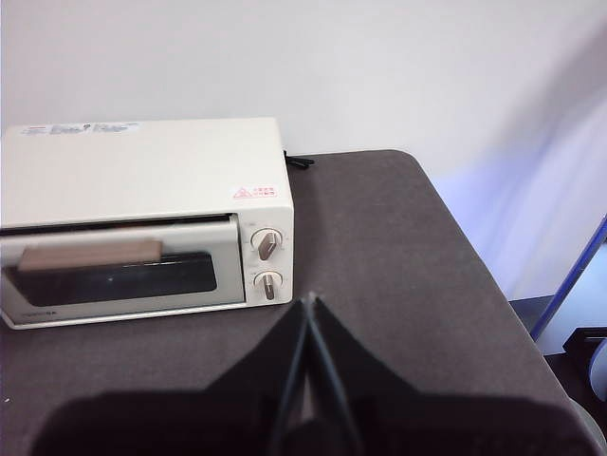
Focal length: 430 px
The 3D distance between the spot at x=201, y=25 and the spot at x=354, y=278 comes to 0.486 m.
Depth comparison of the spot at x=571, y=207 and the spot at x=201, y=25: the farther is the spot at x=571, y=207.
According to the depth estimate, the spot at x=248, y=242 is 0.508 m from the camera.
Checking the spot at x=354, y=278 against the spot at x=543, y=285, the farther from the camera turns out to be the spot at x=543, y=285.
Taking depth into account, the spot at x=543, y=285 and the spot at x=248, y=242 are 1.345 m apart.
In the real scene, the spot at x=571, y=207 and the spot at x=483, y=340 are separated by 0.823 m, point to point.
